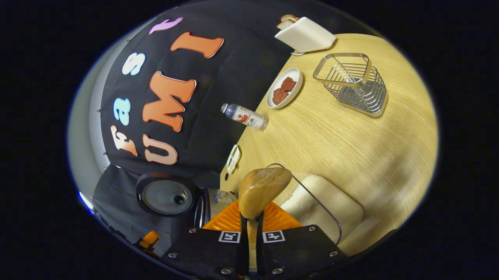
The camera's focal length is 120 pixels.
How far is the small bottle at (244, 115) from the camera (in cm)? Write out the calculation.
True span ≈ 18.0 cm
Endpoints: (221, 106), (266, 125)
Apparent span = √((266 - 221)² + (125 - 106)²) = 49 px
Distance = focal length · true span / apparent span = 120 · 18.0 / 49 = 44.1 cm
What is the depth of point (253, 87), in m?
0.596
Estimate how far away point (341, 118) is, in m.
0.192
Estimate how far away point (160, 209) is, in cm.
30.9
